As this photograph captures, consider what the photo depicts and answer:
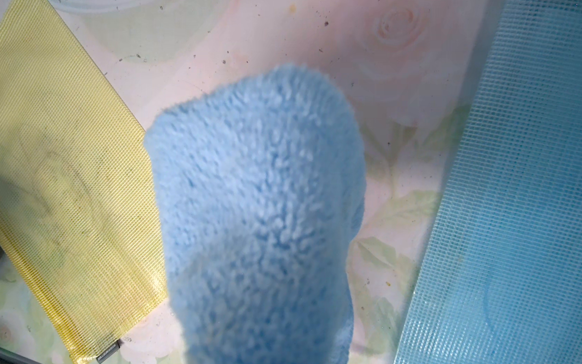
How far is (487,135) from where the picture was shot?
20.0cm

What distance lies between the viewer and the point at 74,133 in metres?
0.252

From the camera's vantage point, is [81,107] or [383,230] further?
[81,107]

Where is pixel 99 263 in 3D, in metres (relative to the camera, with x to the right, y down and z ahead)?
(-0.226, 0.090, 0.254)

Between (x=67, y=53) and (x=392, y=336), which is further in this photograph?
(x=67, y=53)

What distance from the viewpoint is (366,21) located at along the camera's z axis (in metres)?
0.211

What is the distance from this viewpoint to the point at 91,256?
0.255 meters

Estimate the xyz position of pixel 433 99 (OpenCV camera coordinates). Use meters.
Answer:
(0.116, -0.062, 0.205)

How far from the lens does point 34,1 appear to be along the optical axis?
0.253 metres

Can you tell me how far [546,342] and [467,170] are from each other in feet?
0.474

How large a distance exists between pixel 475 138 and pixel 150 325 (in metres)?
0.363

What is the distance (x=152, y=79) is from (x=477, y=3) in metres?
0.292

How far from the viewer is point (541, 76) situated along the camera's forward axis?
0.195 metres

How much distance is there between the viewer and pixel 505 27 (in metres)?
0.197

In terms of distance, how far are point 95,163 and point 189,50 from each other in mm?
159

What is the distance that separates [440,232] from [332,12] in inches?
7.84

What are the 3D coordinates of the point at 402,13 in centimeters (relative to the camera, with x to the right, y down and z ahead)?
(9.0, -12.8, 20.7)

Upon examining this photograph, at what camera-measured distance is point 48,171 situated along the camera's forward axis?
0.848 feet

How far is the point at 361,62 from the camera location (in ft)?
0.695

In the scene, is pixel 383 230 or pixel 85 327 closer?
pixel 383 230

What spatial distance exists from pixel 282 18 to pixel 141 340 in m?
0.353
